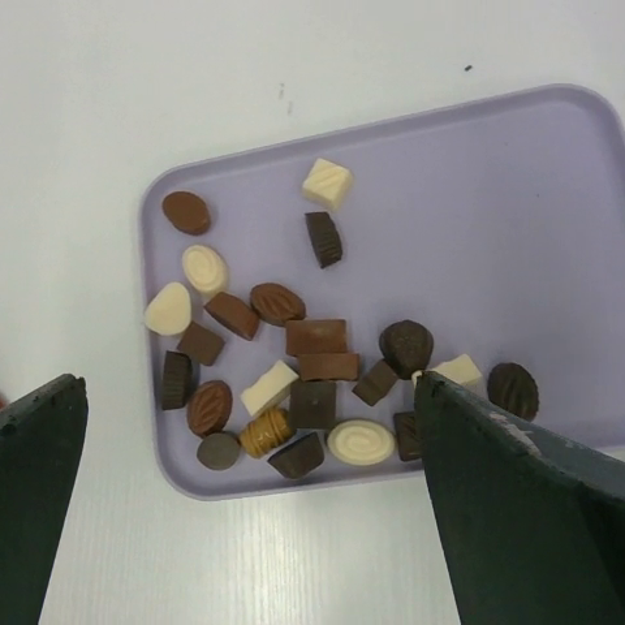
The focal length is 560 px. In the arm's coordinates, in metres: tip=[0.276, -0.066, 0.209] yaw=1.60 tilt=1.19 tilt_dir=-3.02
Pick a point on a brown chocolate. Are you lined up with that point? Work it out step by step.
Brown chocolate: pixel (314, 335)
Spot straight below the gripper: (319, 438)
Error right in the picture ≈ 0.000 m
Error up in the picture ≈ 0.059 m
Picture right, in the arm's axes = (cos(yaw), sin(yaw)) = (cos(1.60), sin(1.60)) = (-0.029, 1.000)
Picture up, in the arm's axes = (-sin(yaw), cos(yaw)) = (-1.000, -0.029)
Move = error right × picture right + error up × picture up = 0.000 × (-0.029, 1.000) + 0.059 × (-1.000, -0.029) = (-0.059, -0.002) m
New position = tip + move = (0.276, -0.066) + (-0.059, -0.002) = (0.217, -0.068) m
Length of the move = √((-0.059)² + (-0.002)²) = 0.059 m
Lined up (within 0.02 m)? 0.059 ≥ 0.02, so no
